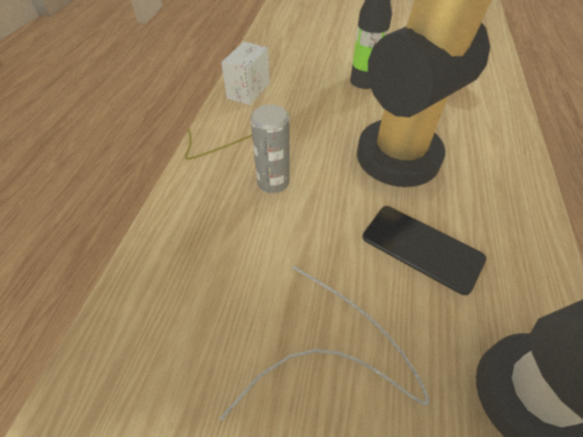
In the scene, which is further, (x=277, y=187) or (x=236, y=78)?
(x=236, y=78)

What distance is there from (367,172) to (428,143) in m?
0.103

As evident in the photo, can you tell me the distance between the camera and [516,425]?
362 mm

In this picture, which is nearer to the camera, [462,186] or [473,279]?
[473,279]

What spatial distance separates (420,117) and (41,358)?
4.259 ft

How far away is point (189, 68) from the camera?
7.245 ft

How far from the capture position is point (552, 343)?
0.297 m

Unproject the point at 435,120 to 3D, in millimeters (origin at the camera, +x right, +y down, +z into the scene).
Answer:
(210, -142, 541)

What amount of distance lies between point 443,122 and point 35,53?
261.7cm

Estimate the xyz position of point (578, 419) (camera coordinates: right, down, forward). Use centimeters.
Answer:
(25.8, 18.0, 33.4)

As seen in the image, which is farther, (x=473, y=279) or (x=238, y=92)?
(x=238, y=92)

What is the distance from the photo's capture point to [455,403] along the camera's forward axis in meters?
0.405

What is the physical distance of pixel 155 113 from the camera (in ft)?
6.370

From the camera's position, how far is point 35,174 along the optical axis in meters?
1.665

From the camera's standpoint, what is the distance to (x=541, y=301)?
47.9 cm

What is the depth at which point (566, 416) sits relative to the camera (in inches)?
13.28

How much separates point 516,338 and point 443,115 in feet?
1.490
